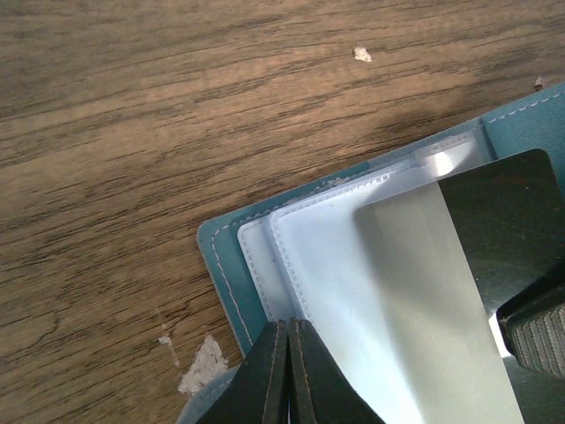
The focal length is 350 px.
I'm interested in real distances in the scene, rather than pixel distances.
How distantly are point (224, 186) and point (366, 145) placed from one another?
49mm

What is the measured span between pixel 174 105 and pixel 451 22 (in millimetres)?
105

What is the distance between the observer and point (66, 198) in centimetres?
9.2

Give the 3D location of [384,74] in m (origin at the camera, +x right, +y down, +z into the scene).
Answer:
(0.034, -0.048, 0.118)

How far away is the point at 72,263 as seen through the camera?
91mm

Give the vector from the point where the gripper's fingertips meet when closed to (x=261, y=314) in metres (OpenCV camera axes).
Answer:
(-0.008, -0.006, 0.004)

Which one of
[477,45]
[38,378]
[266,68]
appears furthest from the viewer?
[477,45]

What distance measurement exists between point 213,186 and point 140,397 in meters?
0.061

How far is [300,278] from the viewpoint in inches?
3.84

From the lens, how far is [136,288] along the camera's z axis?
0.094 meters

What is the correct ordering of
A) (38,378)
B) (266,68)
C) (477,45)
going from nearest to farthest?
(38,378)
(266,68)
(477,45)

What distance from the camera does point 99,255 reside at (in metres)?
0.093

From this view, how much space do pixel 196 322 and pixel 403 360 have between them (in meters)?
0.061

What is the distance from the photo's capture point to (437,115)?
0.122 m

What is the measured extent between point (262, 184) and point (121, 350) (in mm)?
60

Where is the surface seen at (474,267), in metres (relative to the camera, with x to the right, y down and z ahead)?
(0.055, 0.015, 0.100)

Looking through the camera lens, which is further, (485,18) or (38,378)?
(485,18)

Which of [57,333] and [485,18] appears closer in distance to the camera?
[57,333]

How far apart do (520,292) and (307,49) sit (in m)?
0.098

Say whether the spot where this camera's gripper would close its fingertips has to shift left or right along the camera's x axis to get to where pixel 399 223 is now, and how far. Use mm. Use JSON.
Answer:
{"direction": "right", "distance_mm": 32}

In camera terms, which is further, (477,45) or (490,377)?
(477,45)

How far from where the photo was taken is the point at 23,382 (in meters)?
0.086

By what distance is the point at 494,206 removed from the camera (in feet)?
0.321

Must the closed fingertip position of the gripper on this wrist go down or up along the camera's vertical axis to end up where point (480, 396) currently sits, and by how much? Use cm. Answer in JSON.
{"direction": "down", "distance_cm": 1.9}

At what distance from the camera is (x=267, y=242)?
9.8cm

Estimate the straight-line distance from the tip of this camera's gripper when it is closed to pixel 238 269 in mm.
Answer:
24

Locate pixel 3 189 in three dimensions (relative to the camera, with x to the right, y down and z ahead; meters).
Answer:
(-0.073, -0.007, 0.089)
